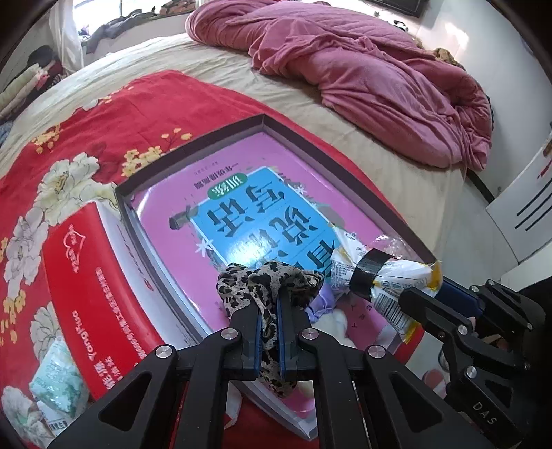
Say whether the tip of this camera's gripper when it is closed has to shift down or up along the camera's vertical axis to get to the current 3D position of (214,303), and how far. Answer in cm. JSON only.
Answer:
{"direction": "down", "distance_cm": 2.3}

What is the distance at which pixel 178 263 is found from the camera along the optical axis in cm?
18.6

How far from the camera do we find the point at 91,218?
0.11m

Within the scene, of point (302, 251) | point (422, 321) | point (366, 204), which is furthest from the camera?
point (366, 204)

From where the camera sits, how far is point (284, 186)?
24.2 centimetres

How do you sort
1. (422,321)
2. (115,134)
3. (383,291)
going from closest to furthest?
(422,321) < (383,291) < (115,134)

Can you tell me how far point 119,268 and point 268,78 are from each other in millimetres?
553

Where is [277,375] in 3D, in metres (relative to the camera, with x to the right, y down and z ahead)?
(0.003, 0.073, 0.094)

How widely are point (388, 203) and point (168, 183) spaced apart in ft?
0.92

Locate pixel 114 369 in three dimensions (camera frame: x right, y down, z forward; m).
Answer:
(-0.084, 0.071, 0.073)

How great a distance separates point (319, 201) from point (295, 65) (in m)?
0.39

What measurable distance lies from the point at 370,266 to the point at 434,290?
51mm

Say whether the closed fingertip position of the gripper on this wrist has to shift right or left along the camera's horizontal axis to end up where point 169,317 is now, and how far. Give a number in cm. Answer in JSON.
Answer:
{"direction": "left", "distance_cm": 6.6}

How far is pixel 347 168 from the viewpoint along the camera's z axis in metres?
0.27

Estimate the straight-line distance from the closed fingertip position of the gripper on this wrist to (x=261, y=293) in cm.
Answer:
3.1

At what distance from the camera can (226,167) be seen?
0.24 m

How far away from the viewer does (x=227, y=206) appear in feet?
0.72

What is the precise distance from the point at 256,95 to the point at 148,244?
372mm

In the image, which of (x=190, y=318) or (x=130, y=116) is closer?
(x=190, y=318)

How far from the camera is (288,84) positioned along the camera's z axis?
428 mm

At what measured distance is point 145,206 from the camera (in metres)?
0.20

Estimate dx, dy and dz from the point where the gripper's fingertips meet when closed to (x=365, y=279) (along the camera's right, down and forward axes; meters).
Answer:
(0.065, -0.005, 0.006)

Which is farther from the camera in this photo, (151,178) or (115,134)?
(115,134)

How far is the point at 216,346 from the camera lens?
70 mm

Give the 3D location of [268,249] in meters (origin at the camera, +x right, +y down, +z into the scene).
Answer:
(-0.004, 0.012, 0.203)

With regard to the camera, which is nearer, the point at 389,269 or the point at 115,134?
the point at 389,269
